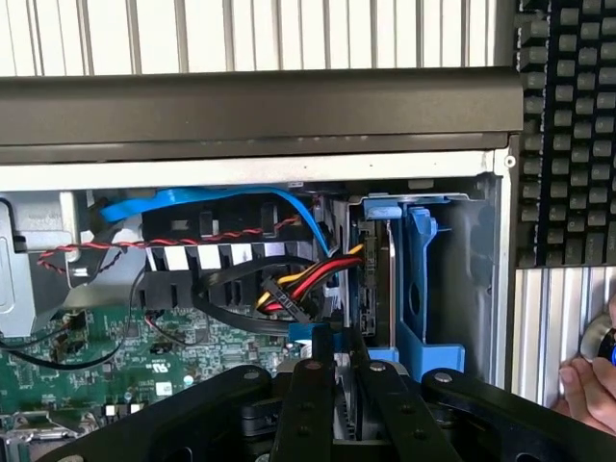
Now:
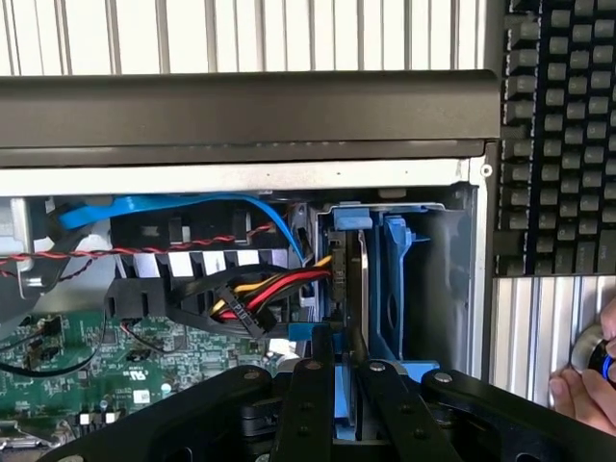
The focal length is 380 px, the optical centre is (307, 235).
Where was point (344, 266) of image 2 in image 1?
[374, 253]
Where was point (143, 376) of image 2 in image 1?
[166, 369]
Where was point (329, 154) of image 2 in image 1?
[362, 147]
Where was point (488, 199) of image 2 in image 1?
[511, 189]
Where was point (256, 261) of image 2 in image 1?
[282, 252]
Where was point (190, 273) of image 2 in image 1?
[217, 266]
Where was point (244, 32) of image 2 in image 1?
[261, 32]
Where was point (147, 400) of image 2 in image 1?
[169, 392]
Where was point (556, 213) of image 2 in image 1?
[566, 205]
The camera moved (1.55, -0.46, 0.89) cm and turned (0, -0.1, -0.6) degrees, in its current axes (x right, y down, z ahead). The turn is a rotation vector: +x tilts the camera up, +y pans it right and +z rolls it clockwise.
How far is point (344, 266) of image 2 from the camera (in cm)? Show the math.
Match in image 1: (374, 253)
Lens distortion: small
Corrected for the turn = (374, 253) rotated by (0, 0.1, 0.6) degrees = (374, 254)
Disparity in x = 374 - 344 = 30 px
Pixels from centre = 374 - 307 = 67 px
Depth = (focal length * move right - pixels from centre * move ahead) / disparity = (380 * 1.55 - 67 * 0.89) / 30 = (589 - 59.63) / 30 = 529.37 / 30 = 17.6 cm
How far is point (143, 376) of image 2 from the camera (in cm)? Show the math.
Match in image 1: (166, 369)
Lens distortion: small
Corrected for the turn = (166, 369) rotated by (0, 0.1, 0.6) degrees = (165, 367)
Disparity in x = 165 - 143 = 22 px
Pixels from centre = 165 - 307 = -142 px
Depth = (focal length * move right - pixels from centre * move ahead) / disparity = (380 * 1.55 - (-142) * 0.89) / 22 = (589 - (-126.38)) / 22 = 715.38 / 22 = 32.5 cm
